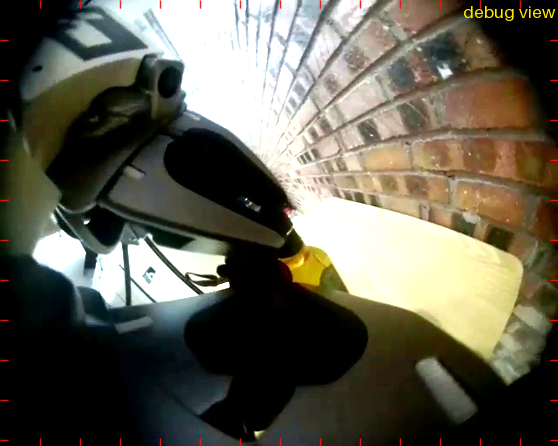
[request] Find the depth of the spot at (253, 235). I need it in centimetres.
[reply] About 6.7 cm
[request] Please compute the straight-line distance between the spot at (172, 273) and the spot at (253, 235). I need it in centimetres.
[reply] About 167.8 cm
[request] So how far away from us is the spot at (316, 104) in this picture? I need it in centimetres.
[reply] About 26.5 cm
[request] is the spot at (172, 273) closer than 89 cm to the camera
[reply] No
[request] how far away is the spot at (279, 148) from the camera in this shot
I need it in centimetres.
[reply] About 78.3 cm
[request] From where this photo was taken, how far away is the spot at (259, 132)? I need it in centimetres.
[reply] About 94.0 cm
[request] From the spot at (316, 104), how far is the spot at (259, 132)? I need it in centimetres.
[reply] About 82.1 cm
